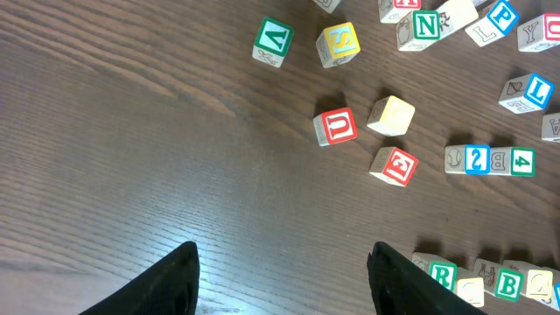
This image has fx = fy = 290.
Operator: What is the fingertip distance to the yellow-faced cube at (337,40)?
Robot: 0.23 m
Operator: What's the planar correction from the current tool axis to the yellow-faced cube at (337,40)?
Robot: right by 0.05 m; up by 0.05 m
